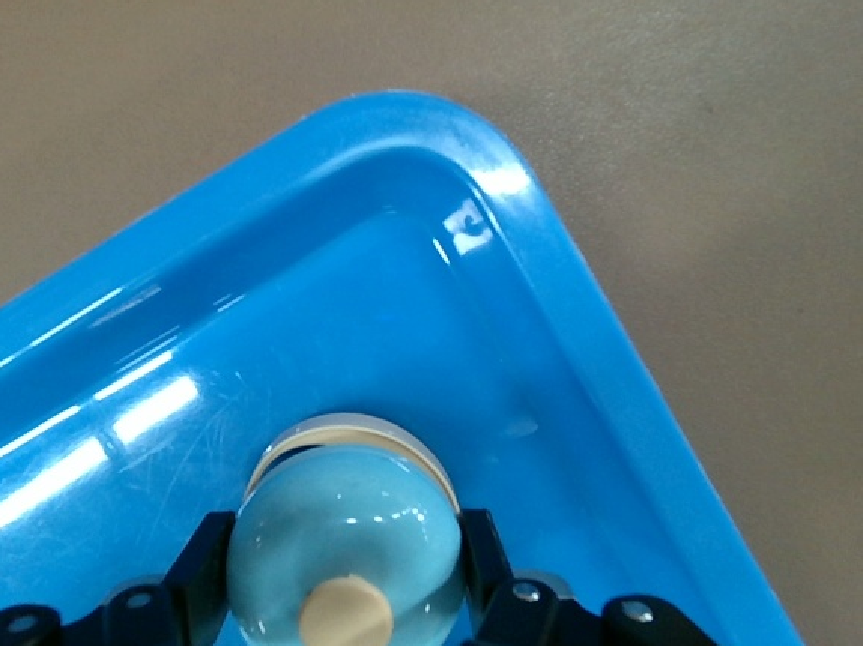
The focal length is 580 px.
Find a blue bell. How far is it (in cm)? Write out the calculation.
Position in the image: (339, 538)
Edge pixels: (229, 547), (460, 547)
Span in pixels = 460 - 229 = 231 px
Actual span ≈ 5.4 cm
Distance = focal length * actual span / span in pixels = 580 * 5.4 / 231 = 13.6 cm
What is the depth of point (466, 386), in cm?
16.2
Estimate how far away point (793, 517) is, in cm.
16.4
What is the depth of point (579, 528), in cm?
16.2
